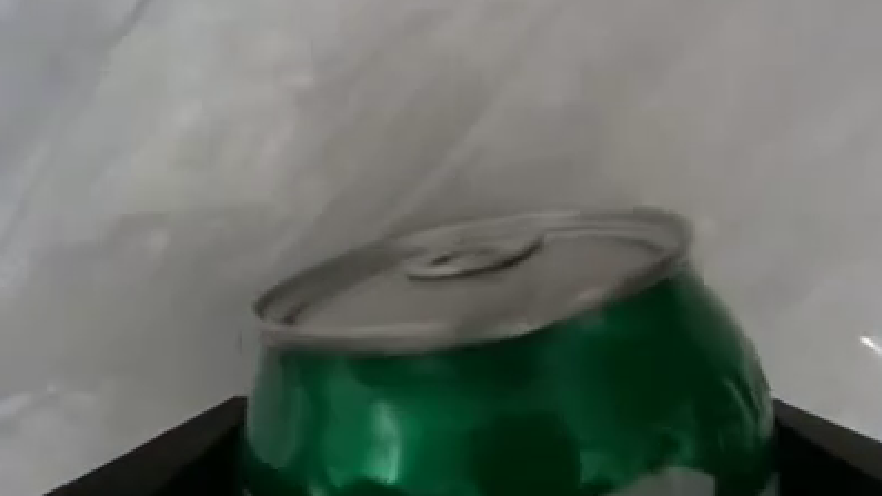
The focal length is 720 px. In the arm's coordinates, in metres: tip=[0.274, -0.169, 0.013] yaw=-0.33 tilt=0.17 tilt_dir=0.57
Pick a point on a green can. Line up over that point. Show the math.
Green can: pixel (520, 474)
Where the gripper would land: (492, 425)
Error right in the picture ~ -0.005 m, ignoring height (the point only appears right of the landing spot because of the viewpoint)
Error up in the picture ~ 0.010 m, ignoring height (the point only appears below the landing spot because of the viewpoint)
Picture right, in the arm's axes = (cos(yaw), sin(yaw)) = (cos(-0.33), sin(-0.33)) = (0.946, -0.324)
Picture up, in the arm's axes = (-sin(yaw), cos(yaw)) = (0.324, 0.946)
Move = error right * picture right + error up * picture up = -0.005 * (0.946, -0.324) + 0.010 * (0.324, 0.946) = (-0.001, 0.011) m
New position = tip + move = (0.274, -0.169) + (-0.001, 0.011) = (0.273, -0.158) m
Length of the move = sqrt((-0.001)**2 + 0.011**2) = 0.011 m
Lined up before the move (within 0.02 m)? 0.011 < 0.02, so yes
